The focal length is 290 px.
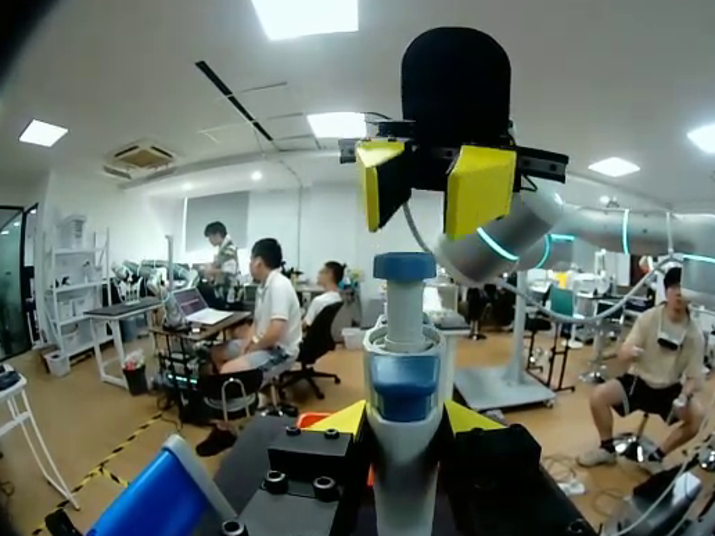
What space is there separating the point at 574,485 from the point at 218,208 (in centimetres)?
650.2

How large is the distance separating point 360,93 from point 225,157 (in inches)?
93.60

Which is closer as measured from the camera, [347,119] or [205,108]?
[205,108]

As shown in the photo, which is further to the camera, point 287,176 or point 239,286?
point 287,176

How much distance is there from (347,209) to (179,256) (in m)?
3.790

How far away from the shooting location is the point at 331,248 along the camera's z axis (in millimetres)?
5329

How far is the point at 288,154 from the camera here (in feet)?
12.114

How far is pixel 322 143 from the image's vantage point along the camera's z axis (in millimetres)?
3523

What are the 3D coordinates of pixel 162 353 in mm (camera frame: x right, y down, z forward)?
(-2053, 814, 2466)

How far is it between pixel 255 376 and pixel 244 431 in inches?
22.52

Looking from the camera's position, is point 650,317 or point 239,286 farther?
point 239,286

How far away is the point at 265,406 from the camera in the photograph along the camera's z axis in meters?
2.101

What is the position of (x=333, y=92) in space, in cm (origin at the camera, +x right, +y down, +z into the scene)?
(-26.3, -153.9, 224.5)

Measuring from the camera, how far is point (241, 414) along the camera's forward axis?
1.174 m

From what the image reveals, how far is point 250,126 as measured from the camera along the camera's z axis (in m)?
2.839

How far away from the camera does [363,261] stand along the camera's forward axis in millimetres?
5314

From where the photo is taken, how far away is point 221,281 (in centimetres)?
281.1
